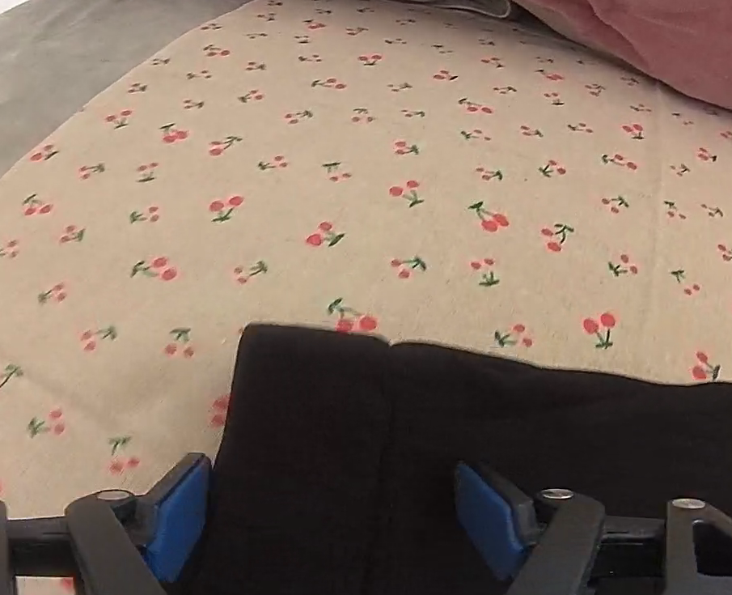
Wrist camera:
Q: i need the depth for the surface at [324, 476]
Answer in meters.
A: The camera is 0.141 meters from the surface at [324, 476].
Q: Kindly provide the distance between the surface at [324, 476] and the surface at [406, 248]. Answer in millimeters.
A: 129 millimeters or so.
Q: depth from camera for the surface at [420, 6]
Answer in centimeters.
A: That's 42.9 centimeters.
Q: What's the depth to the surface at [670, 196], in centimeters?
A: It's roughly 28.2 centimeters from the lens.
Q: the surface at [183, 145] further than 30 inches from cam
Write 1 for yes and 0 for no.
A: 0
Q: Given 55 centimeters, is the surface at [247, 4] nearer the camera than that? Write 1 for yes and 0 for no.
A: 1
